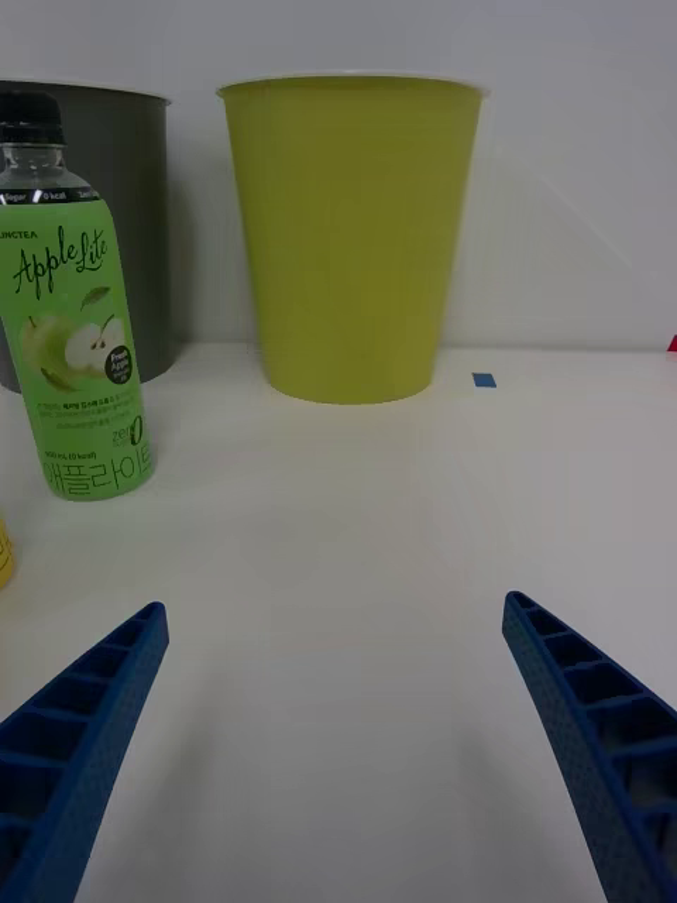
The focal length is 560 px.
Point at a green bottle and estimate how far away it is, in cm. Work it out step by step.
Location: (78, 304)
Opposite edges: (33, 122), (95, 500)
Apparent size = √((95 − 33)² + (500 − 122)²) = 383 px
Actual size ≈ 19.3 cm
Distance = focal length × actual size ÷ apparent size = 560 × 19.3 ÷ 383 = 28.2 cm
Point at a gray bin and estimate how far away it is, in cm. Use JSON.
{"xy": [134, 227], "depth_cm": 44.4}
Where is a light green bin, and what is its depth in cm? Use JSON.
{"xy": [354, 233], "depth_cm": 39.0}
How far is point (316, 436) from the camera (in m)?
0.407
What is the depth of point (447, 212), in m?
0.413
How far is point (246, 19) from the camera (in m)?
0.469
